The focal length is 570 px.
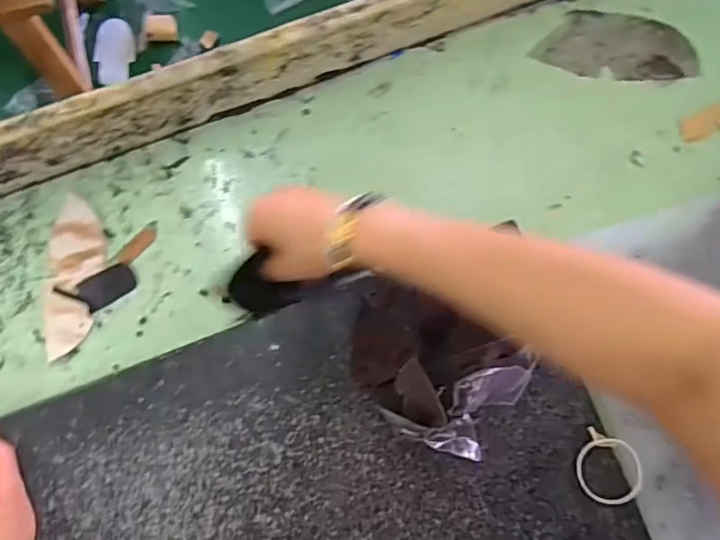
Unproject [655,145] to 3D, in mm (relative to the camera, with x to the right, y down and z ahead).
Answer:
(257, -110, 555)

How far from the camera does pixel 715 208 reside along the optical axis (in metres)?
0.526

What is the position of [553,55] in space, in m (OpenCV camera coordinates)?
(0.171, -0.195, 0.555)

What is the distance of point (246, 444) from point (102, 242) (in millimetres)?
211

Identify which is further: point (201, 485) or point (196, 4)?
point (196, 4)

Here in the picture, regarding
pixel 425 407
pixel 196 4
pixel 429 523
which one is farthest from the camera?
pixel 196 4

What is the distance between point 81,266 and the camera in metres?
0.465

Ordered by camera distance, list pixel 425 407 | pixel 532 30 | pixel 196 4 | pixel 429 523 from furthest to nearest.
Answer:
pixel 196 4, pixel 532 30, pixel 429 523, pixel 425 407

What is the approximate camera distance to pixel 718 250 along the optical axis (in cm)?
52.2

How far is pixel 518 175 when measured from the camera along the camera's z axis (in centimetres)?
53.1

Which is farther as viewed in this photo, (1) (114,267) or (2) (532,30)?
(2) (532,30)

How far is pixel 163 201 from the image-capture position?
487 mm

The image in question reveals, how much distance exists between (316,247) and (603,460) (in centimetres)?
28.8

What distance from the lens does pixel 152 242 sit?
0.481 meters

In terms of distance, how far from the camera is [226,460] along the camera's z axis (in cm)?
44.1

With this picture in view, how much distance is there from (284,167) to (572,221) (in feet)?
0.835

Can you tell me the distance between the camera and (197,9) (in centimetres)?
130.7

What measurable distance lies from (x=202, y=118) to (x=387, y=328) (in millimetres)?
239

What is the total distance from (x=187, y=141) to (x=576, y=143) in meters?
0.346

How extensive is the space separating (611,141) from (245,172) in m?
0.328

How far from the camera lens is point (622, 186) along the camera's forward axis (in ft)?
1.785

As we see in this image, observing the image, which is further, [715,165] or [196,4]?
[196,4]

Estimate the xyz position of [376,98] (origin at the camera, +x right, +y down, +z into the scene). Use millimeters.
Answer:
(12, -153, 523)
